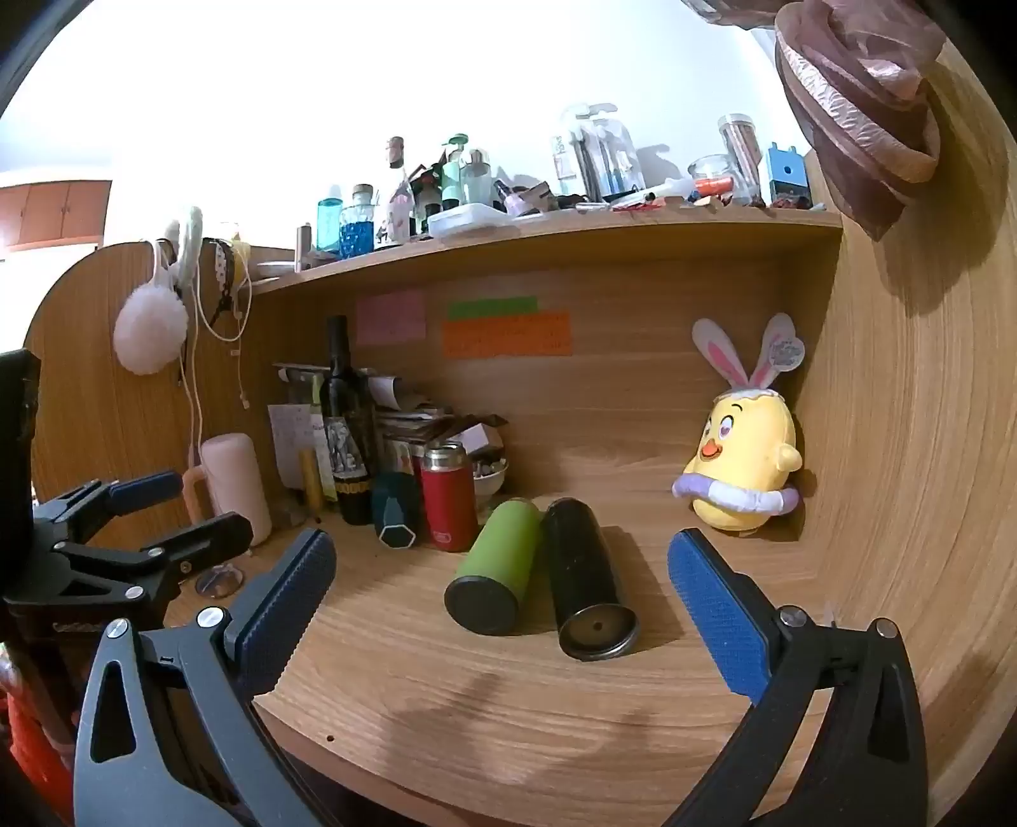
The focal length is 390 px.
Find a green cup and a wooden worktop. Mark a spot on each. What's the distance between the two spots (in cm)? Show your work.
Green cup: at (496, 567), depth ≈ 32.1 cm
Wooden worktop: at (509, 719), depth ≈ 21.7 cm
Difference across the image ≈ 8.5 cm
Depth difference = 32.1 - 21.7 = 10.4 cm
Total distance = √(difference across the image² + depth difference²) = √(8.5² + 10.4²) = 13.4 cm
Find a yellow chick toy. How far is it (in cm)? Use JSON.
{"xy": [744, 465], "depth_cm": 37.3}
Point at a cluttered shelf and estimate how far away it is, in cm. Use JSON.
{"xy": [573, 229], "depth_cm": 32.2}
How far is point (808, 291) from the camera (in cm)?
33.2
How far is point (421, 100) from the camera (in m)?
0.548
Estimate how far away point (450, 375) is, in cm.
64.5
